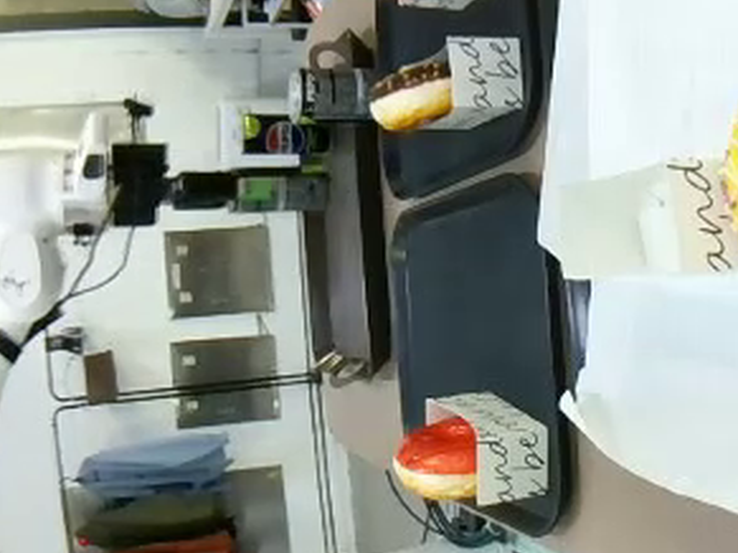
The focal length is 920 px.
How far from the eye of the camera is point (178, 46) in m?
4.114

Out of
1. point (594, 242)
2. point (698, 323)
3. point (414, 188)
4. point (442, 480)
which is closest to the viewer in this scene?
point (698, 323)

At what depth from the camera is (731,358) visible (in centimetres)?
39.4

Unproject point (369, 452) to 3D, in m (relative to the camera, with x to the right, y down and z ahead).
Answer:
(-0.003, 0.203, 1.058)

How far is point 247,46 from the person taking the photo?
13.751 ft

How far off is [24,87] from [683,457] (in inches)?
158.39

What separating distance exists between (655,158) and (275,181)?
63.9 cm

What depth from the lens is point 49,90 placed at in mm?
3955

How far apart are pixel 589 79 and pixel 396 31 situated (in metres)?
0.400

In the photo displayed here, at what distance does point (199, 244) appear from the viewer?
13.395 feet

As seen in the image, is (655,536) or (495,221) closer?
(655,536)

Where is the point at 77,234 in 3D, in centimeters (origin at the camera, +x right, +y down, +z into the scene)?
(-31.8, -4.7, 96.8)

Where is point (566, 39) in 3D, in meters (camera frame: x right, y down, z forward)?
(0.112, -0.140, 0.518)

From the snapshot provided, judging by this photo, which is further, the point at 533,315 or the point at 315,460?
the point at 315,460

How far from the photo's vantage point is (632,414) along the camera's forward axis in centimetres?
45.2

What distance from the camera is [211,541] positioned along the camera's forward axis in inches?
156.30

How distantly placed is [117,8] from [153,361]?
5.568ft

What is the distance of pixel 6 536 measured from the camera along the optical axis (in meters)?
3.736

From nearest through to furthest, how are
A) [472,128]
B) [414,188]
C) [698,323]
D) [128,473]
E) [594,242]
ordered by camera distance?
[698,323] < [594,242] < [472,128] < [414,188] < [128,473]

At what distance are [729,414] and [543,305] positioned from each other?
219 millimetres

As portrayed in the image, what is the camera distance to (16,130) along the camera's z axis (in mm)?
3887

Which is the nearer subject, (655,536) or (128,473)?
(655,536)

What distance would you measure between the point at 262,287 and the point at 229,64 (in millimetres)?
1033
